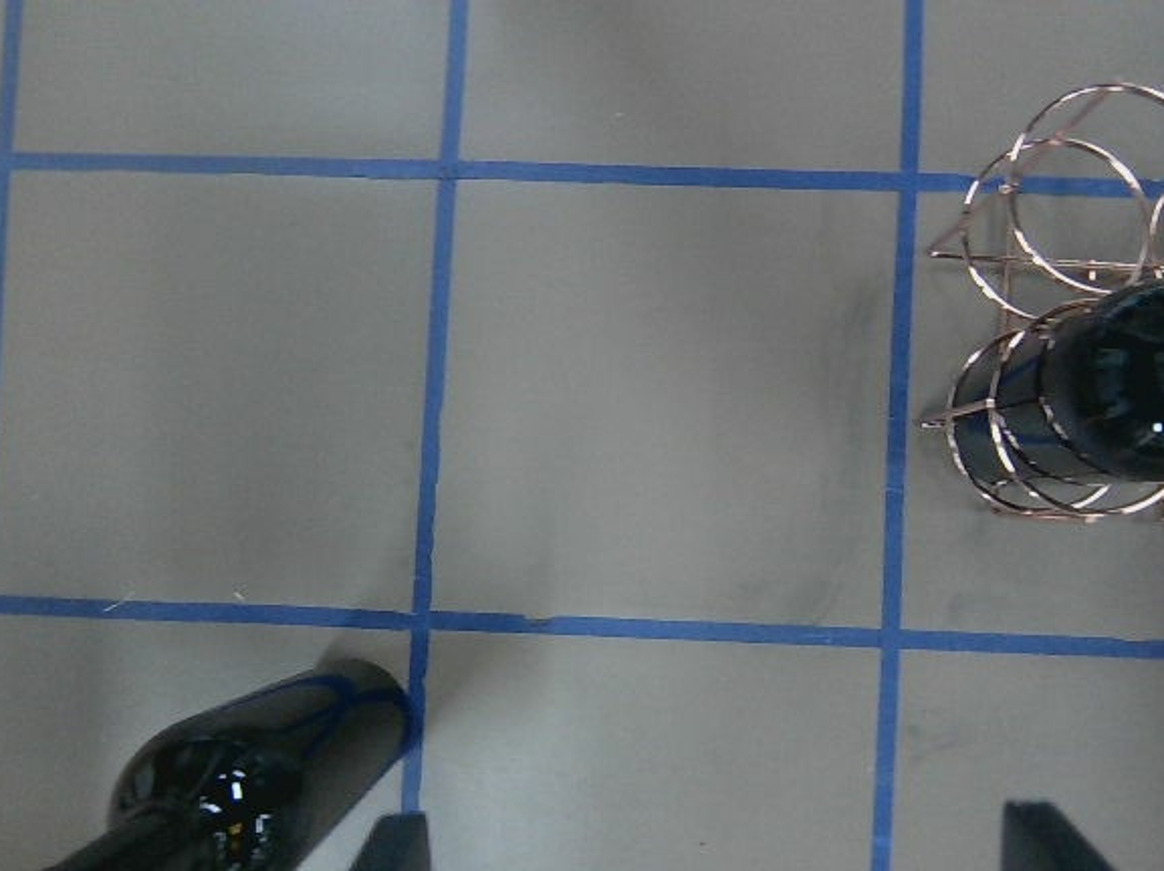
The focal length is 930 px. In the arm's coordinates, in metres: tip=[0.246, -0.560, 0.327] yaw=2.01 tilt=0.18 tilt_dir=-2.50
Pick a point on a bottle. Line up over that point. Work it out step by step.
Bottle: pixel (224, 801)
Going straight down, the gripper lands at: (689, 649)
Offset right in the image ≈ -0.162 m
Offset up in the image ≈ -0.034 m
Image right, in the arm's axes = (cos(yaw), sin(yaw)) = (cos(2.01), sin(2.01)) = (-0.425, 0.905)
Image up, in the arm's axes = (-sin(yaw), cos(yaw)) = (-0.905, -0.425)
Move = offset right × image right + offset up × image up = -0.162 × (-0.425, 0.905) + (-0.034) × (-0.905, -0.425) = (0.100, -0.132) m
Target = tip + move = (0.246, -0.560) + (0.100, -0.132) = (0.346, -0.692) m
Distance to move = √(0.100² + (-0.132)²) = 0.166 m
Lined up before moving (within 0.02 m)? 0.166 ≥ 0.02, so no
